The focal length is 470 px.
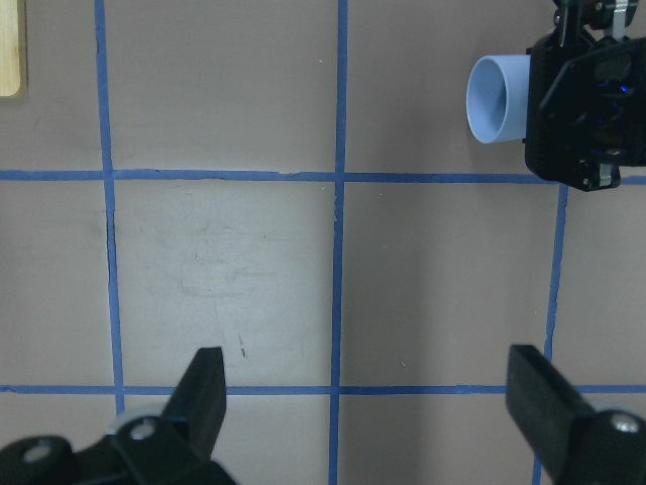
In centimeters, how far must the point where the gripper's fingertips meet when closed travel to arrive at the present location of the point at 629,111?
24.1

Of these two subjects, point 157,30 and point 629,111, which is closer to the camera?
point 629,111

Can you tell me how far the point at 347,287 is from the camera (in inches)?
20.16

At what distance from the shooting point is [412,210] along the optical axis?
0.500 meters

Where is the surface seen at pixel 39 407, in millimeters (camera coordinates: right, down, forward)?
(-325, 186, 524)

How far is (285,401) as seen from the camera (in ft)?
1.743

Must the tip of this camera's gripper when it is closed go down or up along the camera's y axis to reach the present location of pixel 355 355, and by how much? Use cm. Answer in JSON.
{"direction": "down", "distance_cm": 8.8}

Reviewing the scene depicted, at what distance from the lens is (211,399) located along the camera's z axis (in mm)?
129

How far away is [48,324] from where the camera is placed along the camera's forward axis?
509mm

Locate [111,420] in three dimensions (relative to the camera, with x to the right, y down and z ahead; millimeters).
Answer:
(-247, 202, 529)

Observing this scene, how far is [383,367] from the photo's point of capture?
528mm

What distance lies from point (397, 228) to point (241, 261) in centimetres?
16.9

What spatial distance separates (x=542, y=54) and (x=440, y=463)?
44.6cm

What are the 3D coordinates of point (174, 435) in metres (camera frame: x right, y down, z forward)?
(-0.033, 0.041, 0.099)

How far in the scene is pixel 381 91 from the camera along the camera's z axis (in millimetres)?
480

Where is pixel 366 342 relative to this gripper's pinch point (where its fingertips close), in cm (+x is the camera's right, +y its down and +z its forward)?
(2.8, 7.3, 36.3)

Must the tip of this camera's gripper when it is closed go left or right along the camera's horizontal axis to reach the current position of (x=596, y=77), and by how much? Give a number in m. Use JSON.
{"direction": "right", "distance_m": 0.154}

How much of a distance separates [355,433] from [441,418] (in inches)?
3.92

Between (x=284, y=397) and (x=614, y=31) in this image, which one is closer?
(x=614, y=31)

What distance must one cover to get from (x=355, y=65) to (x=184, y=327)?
33.0cm

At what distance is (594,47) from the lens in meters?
0.298

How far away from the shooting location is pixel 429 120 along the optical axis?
48.6 cm

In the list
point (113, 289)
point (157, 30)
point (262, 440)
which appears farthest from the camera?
point (262, 440)

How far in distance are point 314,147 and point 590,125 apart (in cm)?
25.9

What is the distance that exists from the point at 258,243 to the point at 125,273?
0.146 meters

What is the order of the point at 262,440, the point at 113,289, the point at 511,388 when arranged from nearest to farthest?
the point at 511,388 < the point at 113,289 < the point at 262,440

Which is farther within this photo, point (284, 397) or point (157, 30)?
point (284, 397)
